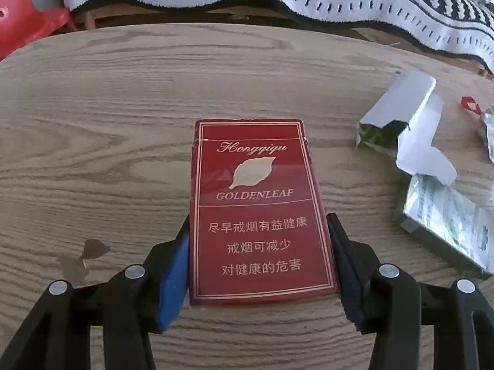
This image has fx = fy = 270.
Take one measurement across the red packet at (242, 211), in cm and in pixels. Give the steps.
Real size ~ 5.0 cm
Edges: (190, 211), (323, 211)
Size in the image = 323 - 190 = 133 px
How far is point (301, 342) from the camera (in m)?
0.120
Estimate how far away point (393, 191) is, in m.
0.188
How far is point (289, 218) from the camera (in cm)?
9.9
